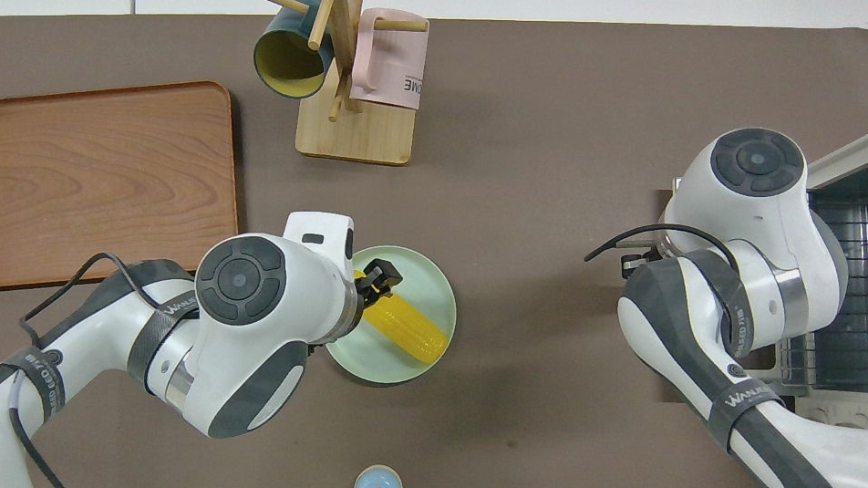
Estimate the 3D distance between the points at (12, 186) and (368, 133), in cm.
49.8
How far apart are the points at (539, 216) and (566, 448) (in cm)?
32.0
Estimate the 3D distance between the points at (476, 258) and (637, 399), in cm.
29.0
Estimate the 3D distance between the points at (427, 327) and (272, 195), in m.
0.287
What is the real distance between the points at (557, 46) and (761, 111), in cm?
30.4
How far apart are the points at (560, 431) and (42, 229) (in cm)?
75.9
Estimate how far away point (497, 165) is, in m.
0.874
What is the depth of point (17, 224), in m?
0.852
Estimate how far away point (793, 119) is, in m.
0.881
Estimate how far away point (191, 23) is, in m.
0.882
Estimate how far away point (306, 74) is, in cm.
73.9
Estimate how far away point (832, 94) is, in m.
0.882
